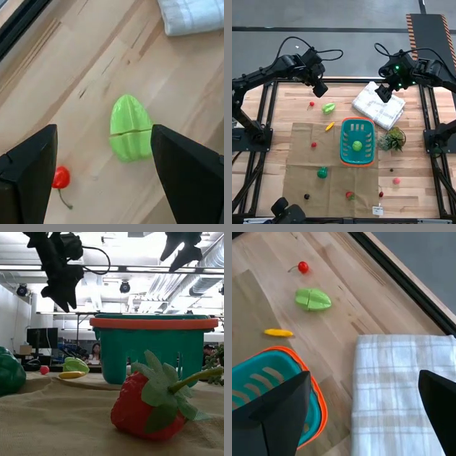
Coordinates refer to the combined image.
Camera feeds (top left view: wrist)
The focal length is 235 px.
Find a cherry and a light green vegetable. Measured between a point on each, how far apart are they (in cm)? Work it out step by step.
Cherry: at (61, 176), depth ≈ 28.0 cm
Light green vegetable: at (130, 129), depth ≈ 26.1 cm
Offset across the image ≈ 9.9 cm
Depth offset = 28.0 - 26.1 = 1.9 cm
Total distance = √(offset across the image² + depth offset²) = √(9.9² + 1.9²) = 10.1 cm
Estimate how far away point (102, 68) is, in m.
0.300
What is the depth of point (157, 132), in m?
0.102
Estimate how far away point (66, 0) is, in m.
0.304
